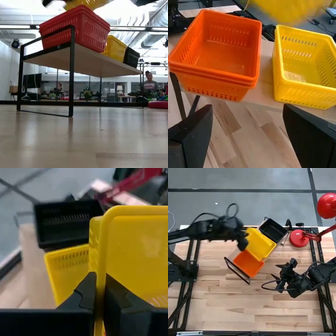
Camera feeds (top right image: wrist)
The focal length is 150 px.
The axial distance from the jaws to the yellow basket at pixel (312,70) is 20.7 centimetres.
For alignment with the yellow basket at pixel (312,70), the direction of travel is right.
